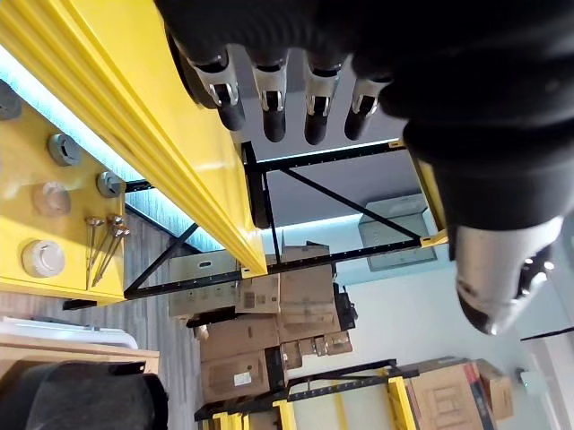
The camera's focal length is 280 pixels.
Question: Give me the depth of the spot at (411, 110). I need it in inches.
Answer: 2.4 inches

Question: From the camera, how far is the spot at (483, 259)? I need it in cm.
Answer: 10.2 centimetres

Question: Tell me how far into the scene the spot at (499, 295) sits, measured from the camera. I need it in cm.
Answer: 11.6 centimetres

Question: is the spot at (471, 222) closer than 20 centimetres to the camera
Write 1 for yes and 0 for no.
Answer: 1

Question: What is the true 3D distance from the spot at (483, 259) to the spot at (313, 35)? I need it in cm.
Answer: 9.3 centimetres

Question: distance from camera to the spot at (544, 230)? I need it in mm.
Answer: 84 millimetres

